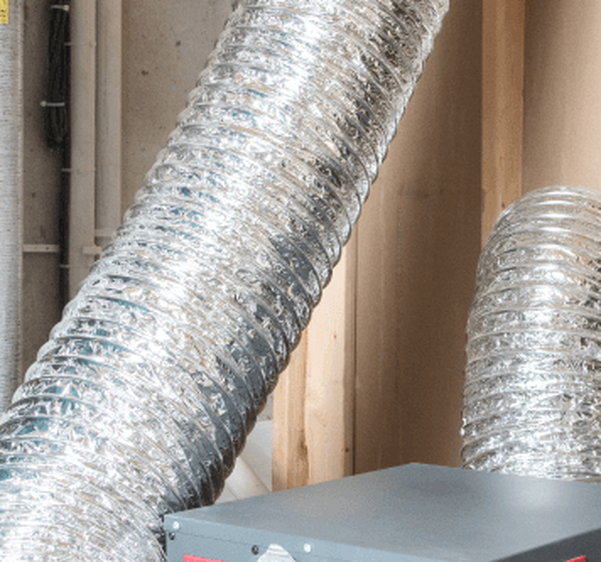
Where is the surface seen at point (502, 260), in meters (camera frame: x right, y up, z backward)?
(0.31, 0.03, -1.96)

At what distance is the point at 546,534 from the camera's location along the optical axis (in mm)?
1316

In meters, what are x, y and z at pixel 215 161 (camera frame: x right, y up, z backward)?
(-0.10, 0.14, -1.59)

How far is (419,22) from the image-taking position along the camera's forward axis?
68.1 inches

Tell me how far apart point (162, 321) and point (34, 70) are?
41.0 inches

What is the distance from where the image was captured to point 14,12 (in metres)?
1.83

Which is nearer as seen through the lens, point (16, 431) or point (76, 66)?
point (16, 431)

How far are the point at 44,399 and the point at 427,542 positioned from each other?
1.56 ft

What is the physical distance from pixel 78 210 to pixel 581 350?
3.38 feet

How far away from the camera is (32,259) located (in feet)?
7.94

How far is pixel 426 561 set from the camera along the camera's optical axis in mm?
1236

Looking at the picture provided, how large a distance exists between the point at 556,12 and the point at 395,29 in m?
0.85

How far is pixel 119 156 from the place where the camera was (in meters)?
2.50

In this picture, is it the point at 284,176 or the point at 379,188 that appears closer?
the point at 284,176

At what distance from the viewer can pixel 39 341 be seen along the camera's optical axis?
97.3 inches

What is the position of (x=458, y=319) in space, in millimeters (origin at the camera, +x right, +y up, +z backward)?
(313, -77, -2582)

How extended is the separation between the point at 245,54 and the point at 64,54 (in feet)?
2.83

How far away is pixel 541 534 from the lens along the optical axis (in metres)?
1.32

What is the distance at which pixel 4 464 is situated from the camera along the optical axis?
145 centimetres

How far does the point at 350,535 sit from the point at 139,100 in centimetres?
146
